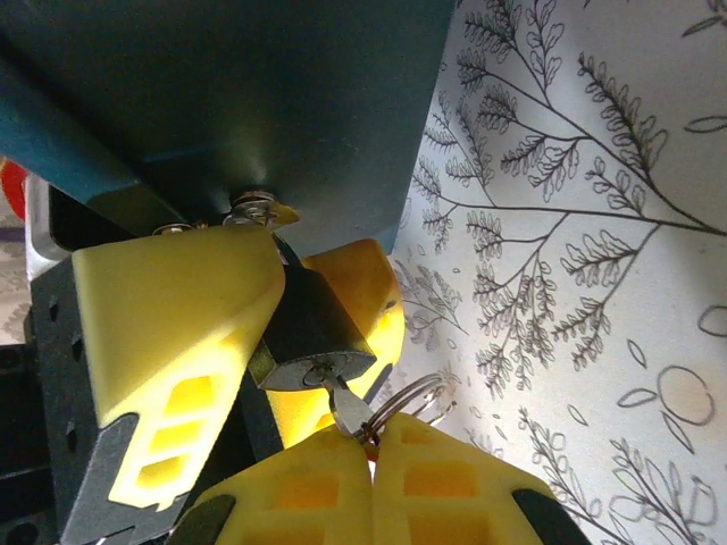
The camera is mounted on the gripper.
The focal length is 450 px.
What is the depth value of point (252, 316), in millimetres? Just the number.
78

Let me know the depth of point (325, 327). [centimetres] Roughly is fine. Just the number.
9

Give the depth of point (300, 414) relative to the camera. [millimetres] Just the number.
116

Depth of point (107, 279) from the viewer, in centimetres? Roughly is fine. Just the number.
8

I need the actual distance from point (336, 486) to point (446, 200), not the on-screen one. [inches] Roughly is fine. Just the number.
4

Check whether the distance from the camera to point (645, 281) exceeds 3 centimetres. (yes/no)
yes

